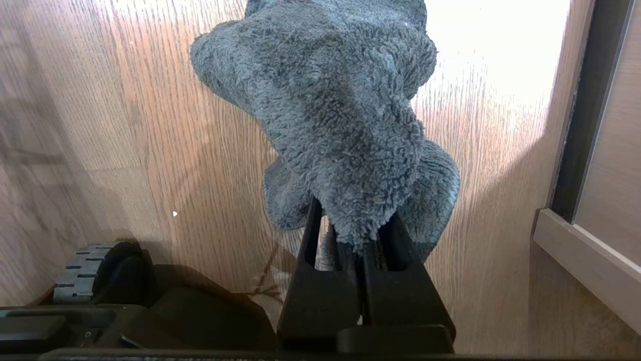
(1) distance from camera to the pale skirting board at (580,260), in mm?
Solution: approx. 423 millimeters
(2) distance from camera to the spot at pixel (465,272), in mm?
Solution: approx. 562 millimeters
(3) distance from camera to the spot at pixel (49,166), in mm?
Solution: approx. 477 millimeters
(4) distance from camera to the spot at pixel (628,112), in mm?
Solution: approx. 364 millimeters
